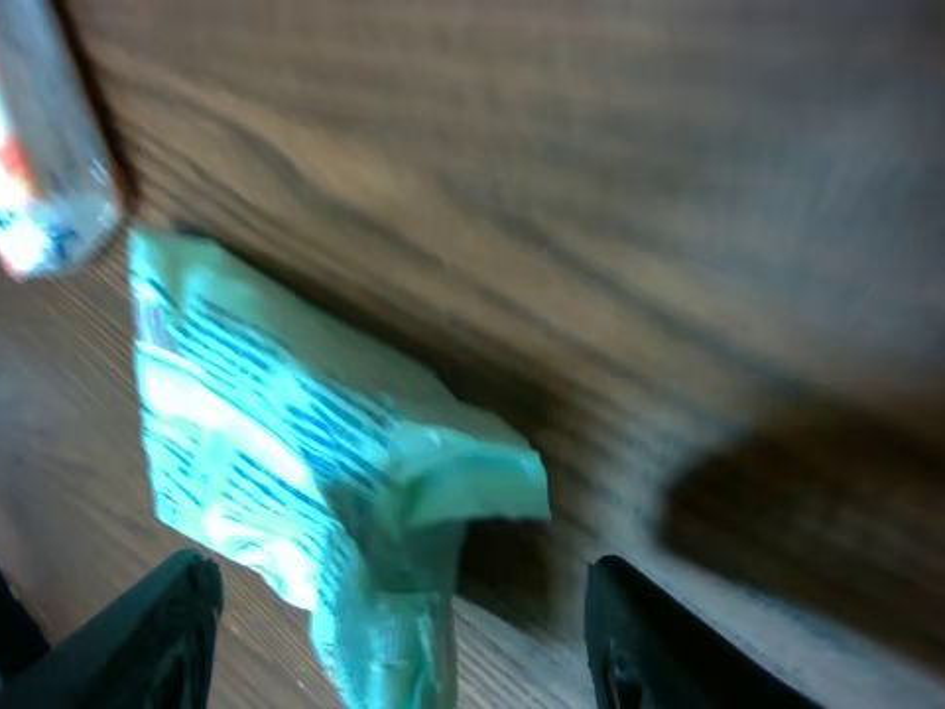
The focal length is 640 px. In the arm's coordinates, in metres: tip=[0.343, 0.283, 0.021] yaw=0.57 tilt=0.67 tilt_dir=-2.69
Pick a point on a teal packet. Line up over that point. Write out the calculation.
Teal packet: at (327, 463)
Spot straight below the gripper: (414, 586)
Gap right in the picture ≈ -0.012 m
Gap up in the picture ≈ 0.018 m
Picture right, in the arm's axes = (cos(yaw), sin(yaw)) = (cos(0.57), sin(0.57)) = (0.842, 0.540)
Picture up, in the arm's axes = (-sin(yaw), cos(yaw)) = (-0.540, 0.842)
Move = gap right × picture right + gap up × picture up = -0.012 × (0.842, 0.540) + 0.018 × (-0.540, 0.842) = (-0.020, 0.009) m
Goal = tip + move = (0.343, 0.283) + (-0.020, 0.009) = (0.323, 0.292) m
Distance to move = √((-0.020)² + 0.009²) = 0.022 m
Lined up before the move (within 0.02 m)? 0.022 ≥ 0.02, so no
